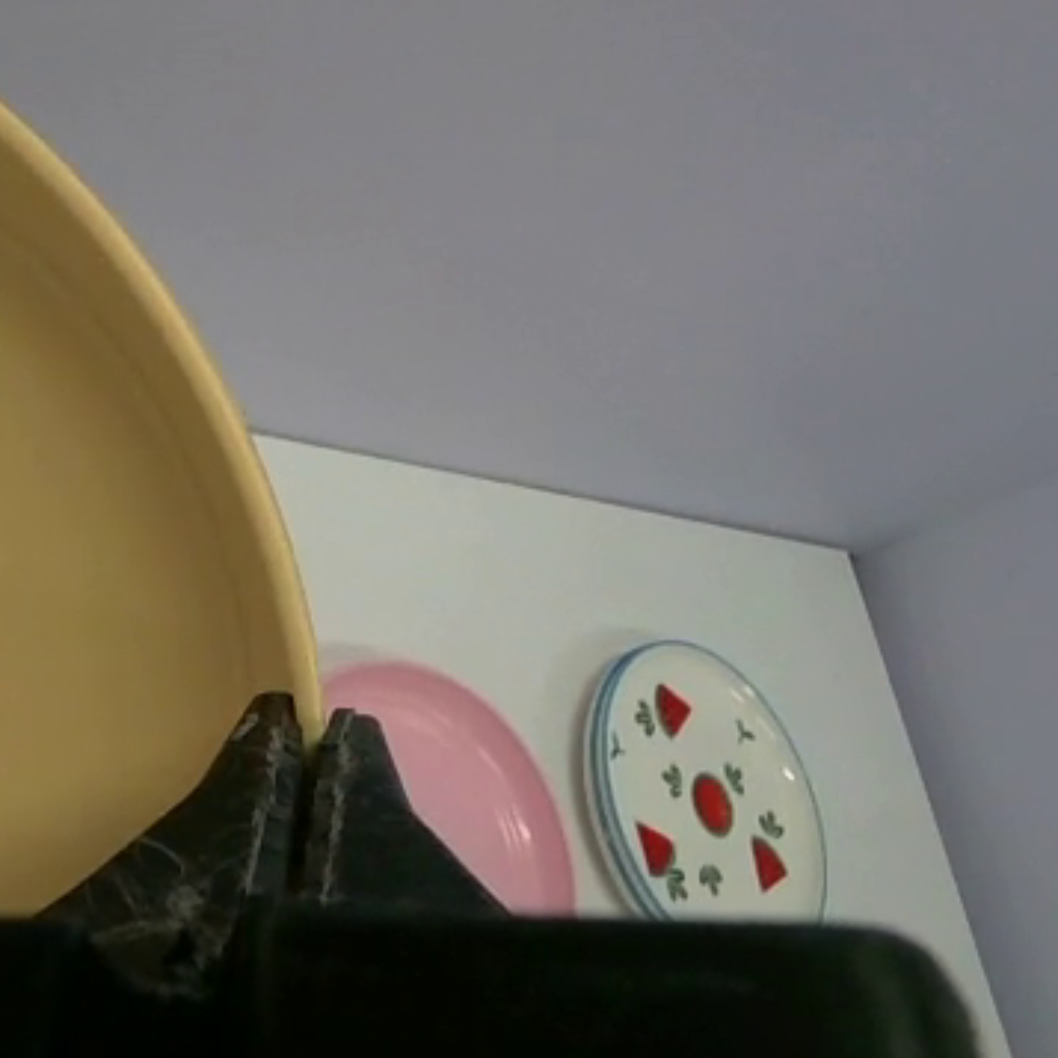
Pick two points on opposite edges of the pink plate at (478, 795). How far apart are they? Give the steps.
Actual span ≈ 16.5 cm
Opposite edges: (373, 661), (574, 902)
Apparent span = √((574 − 373)² + (902 − 661)²) = 314 px
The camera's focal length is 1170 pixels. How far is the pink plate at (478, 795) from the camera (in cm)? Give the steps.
Depth = focal length × actual span / apparent span = 1170 × 16.5 / 314 = 61.5 cm
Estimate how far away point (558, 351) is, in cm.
59.2
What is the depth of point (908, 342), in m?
0.652
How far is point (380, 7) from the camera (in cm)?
36.8
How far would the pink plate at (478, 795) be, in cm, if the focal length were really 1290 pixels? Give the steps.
Depth = focal length × actual span / apparent span = 1290 × 16.5 / 314 = 67.8 cm
